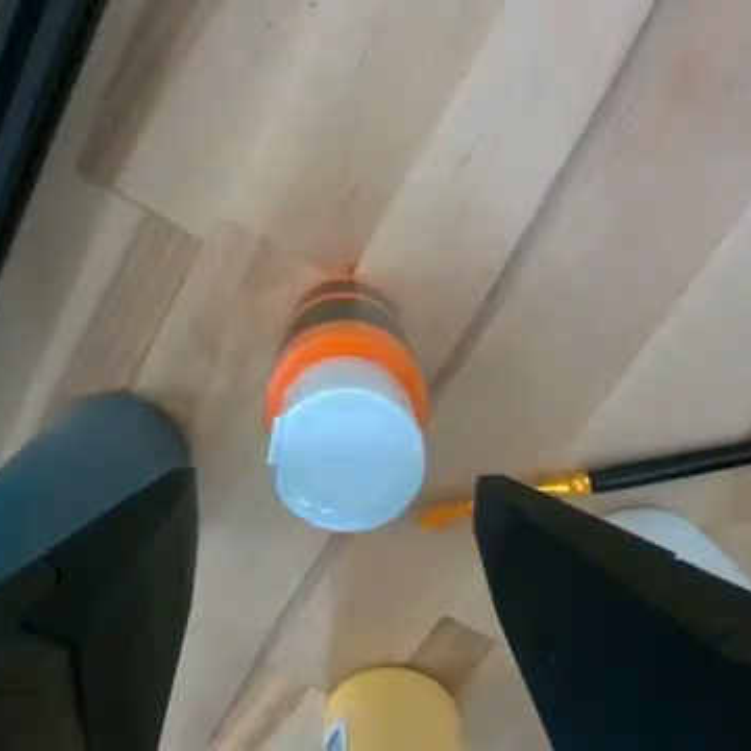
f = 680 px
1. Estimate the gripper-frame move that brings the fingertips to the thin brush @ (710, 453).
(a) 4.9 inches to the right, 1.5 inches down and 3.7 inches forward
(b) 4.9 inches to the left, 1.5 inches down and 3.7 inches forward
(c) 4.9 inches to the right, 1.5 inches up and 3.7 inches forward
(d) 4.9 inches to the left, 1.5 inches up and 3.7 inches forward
a
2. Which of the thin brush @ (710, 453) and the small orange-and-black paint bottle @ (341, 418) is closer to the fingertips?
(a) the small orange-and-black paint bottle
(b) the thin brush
a
